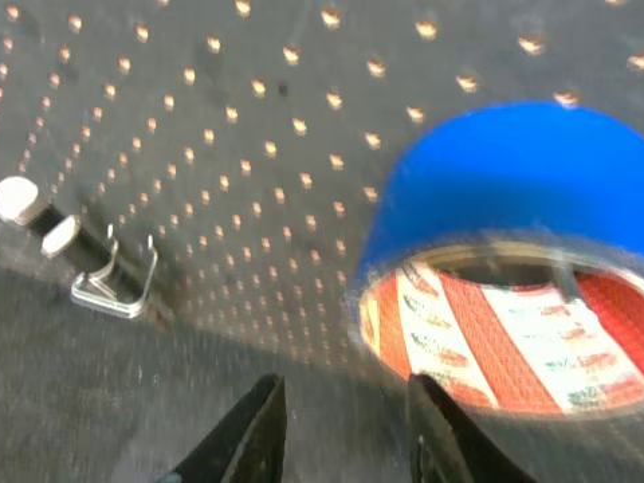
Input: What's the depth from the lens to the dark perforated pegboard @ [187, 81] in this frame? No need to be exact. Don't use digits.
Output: One hundred fifty-six millimetres
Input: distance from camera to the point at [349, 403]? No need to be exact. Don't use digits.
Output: Three hundred ten millimetres
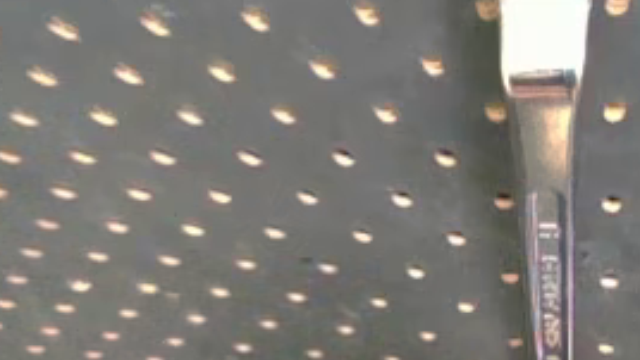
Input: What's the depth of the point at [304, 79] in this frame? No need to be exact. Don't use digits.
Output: One hundred eighty-six millimetres
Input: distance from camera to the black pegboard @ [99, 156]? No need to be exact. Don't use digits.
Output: Two hundred twenty-four millimetres
